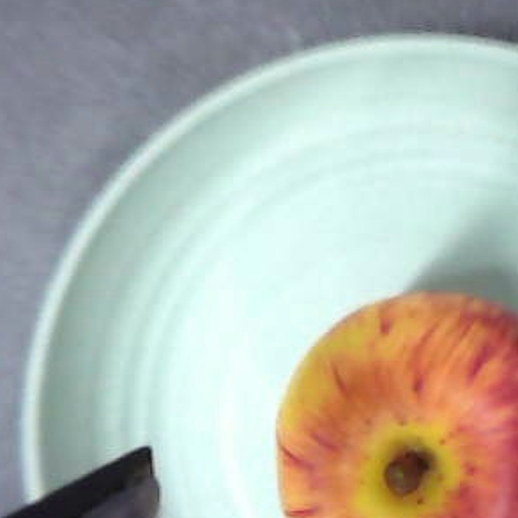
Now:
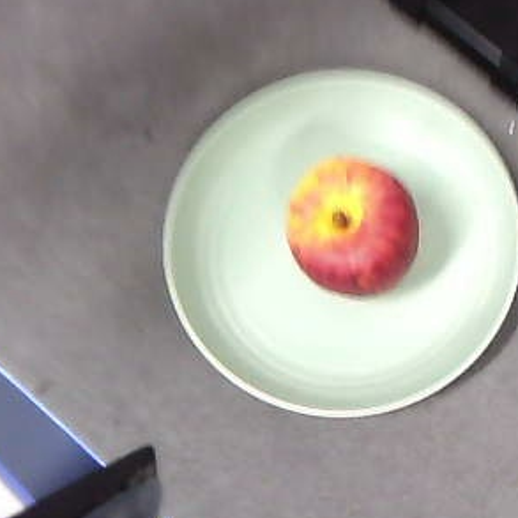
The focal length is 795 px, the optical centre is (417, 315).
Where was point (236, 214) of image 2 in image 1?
[178, 375]
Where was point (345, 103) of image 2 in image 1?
[378, 101]
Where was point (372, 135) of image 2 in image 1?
[443, 160]
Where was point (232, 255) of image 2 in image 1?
[184, 465]
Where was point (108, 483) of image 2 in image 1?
on the gripper
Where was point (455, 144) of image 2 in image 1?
out of view
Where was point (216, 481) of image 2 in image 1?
out of view
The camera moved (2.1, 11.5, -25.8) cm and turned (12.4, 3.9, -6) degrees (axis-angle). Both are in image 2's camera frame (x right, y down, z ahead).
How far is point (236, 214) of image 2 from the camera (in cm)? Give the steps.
In image 1: (178, 375)
Lens distortion: small
Without the rotation = (178, 375) rotated by (-12.4, -3.9, 6) degrees = (92, 527)
Parallax in y = 527 - 214 = 313 px
Pixels from centre = 527 - 315 = 212 px
Depth = (focal length * move down - pixels from centre * move ahead) / parallax = (795 * 11.5 - 212 * (-25.8)) / 313 = (9142.5 - (-5469.6)) / 313 = 14612.1 / 313 = 46.7 cm
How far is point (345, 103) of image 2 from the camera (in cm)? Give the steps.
In image 1: (378, 101)
Lens distortion: small
Without the rotation = (378, 101) rotated by (-12.4, -3.9, 6) degrees = (339, 272)
Parallax in y = 272 - 103 = 169 px
Pixels from centre = 272 - 315 = -43 px
Depth = (focal length * move down - pixels from centre * move ahead) / parallax = (795 * 11.5 - (-43) * (-25.8)) / 169 = (9142.5 - 1109.4) / 169 = 8033.1 / 169 = 47.5 cm
